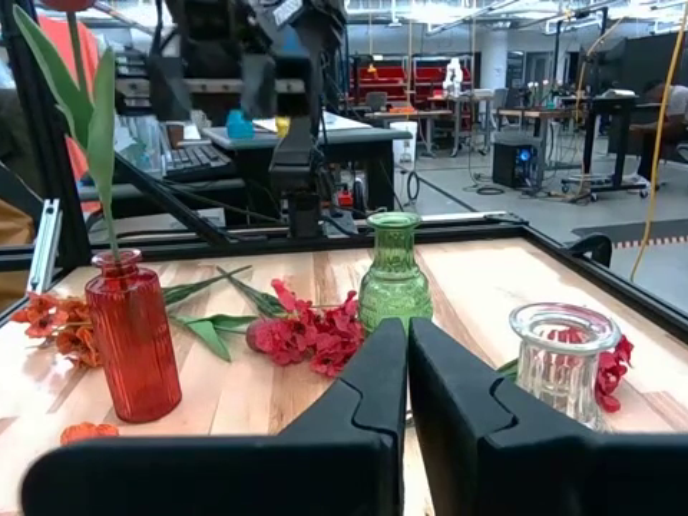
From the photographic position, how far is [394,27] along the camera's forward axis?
513.5 centimetres

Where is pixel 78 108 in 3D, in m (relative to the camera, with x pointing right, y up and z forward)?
(-0.161, 0.091, 0.286)

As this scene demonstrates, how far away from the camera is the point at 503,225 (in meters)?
0.789

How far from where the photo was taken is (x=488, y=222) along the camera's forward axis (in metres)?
0.820

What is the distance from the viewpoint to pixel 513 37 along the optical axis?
5.168m

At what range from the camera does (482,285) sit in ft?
1.955

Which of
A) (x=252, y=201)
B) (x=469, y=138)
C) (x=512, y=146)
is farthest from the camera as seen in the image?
(x=469, y=138)

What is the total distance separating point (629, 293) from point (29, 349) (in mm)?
670

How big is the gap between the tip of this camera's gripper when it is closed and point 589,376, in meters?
0.147

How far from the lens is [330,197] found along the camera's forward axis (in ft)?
2.461

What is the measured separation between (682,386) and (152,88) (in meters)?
0.532

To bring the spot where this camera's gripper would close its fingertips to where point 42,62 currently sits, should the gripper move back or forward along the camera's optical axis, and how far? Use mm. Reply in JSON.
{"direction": "forward", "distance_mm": 167}

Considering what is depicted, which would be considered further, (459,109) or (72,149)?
(459,109)

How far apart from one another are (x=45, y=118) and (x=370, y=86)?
4922 millimetres

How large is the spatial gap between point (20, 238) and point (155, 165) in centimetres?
43.5

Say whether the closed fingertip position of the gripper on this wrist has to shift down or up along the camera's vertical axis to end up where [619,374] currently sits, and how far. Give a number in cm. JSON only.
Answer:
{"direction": "down", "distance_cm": 7.5}

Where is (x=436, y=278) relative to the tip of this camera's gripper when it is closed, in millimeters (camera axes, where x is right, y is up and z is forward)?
(111, -9, 515)

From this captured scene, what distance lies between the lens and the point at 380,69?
5.198 m

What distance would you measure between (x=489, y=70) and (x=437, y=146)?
1.033 metres

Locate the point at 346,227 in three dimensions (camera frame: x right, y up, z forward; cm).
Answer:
(0.5, 5.3, 80.1)

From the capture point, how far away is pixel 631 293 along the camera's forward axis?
20.77 inches

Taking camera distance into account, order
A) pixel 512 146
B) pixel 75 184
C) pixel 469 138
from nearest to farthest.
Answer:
pixel 75 184
pixel 512 146
pixel 469 138

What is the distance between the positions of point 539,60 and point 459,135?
3.852ft

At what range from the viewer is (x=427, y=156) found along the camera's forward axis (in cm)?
570.3

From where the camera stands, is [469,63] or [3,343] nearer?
[3,343]

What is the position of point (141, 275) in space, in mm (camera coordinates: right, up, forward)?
(-153, -14, 355)

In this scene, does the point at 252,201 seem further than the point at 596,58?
No
